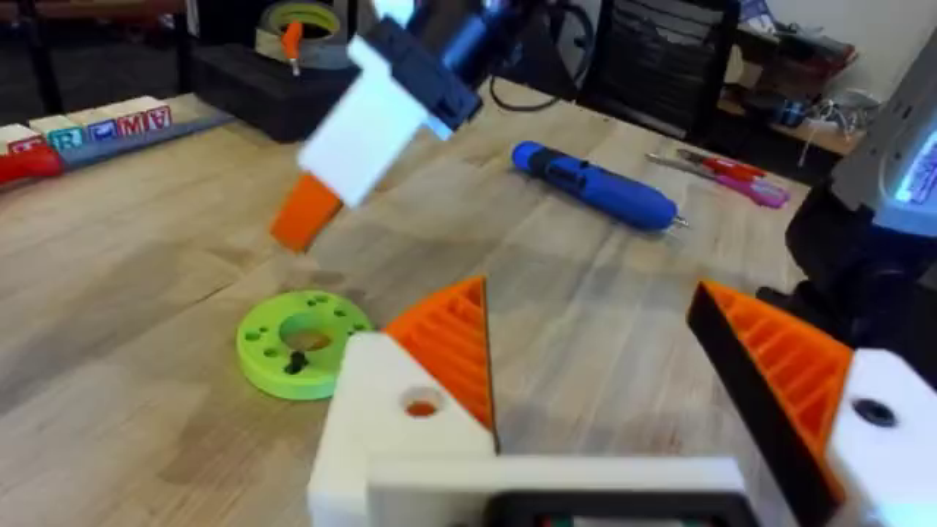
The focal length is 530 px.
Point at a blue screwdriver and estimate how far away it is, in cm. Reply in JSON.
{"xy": [595, 186], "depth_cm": 60.9}
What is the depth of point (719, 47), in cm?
154.3
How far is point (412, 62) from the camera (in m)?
0.267
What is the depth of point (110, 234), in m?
0.429
